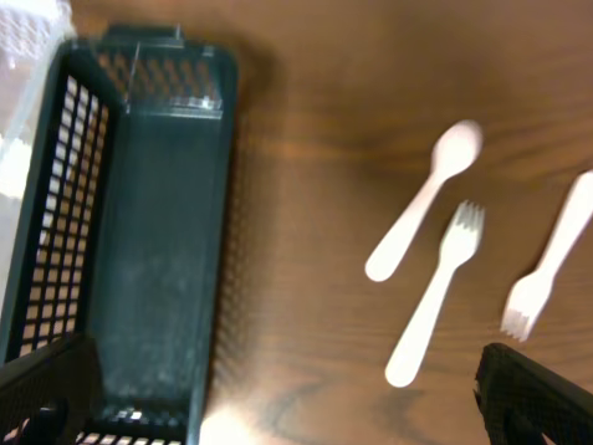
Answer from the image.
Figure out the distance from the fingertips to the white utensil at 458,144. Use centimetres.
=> 31.1
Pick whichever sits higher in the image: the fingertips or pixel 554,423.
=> the fingertips
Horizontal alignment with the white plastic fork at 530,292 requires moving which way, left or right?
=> right
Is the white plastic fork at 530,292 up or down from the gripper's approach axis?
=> down
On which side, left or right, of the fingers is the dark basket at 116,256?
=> left
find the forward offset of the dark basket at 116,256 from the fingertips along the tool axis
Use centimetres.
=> 22.0
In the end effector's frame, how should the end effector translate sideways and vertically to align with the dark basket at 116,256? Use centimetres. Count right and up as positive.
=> [-14.2, -9.4]
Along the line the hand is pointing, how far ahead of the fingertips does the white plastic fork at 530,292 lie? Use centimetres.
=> 20.2
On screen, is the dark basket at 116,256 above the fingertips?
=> yes
